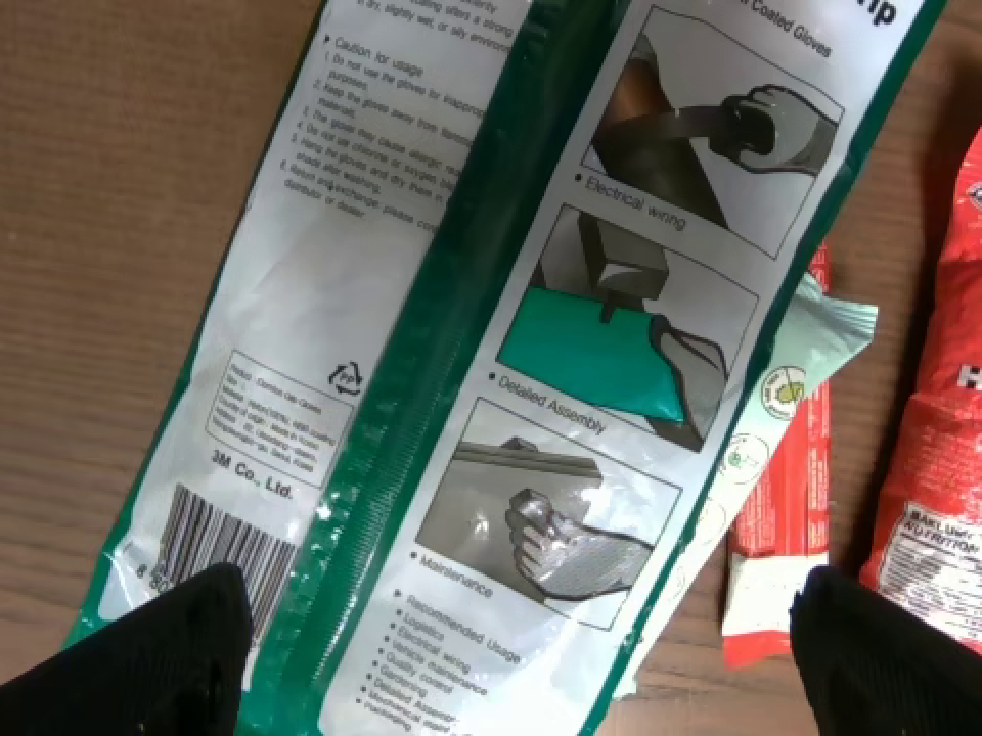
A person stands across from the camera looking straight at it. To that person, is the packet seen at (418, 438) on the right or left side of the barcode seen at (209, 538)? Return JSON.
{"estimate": "left"}
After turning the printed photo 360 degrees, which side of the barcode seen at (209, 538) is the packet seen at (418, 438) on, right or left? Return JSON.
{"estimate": "right"}
